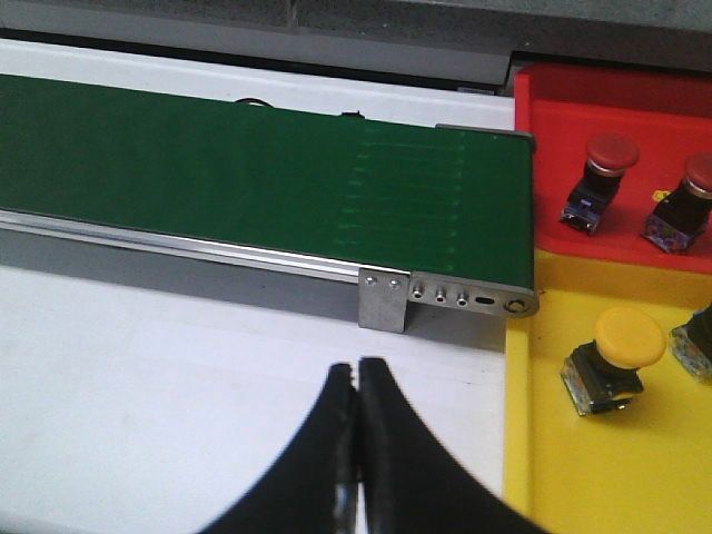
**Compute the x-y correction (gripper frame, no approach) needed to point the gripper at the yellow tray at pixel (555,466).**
Move 11.9 cm to the right and 16.7 cm down.

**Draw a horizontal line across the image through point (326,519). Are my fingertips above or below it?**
The fingertips appear above point (326,519) in the image.

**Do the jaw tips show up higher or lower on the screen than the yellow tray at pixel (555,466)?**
In the image, the jaw tips appear higher than the yellow tray at pixel (555,466).

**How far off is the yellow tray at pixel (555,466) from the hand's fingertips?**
I'd put it at 26.8 cm.

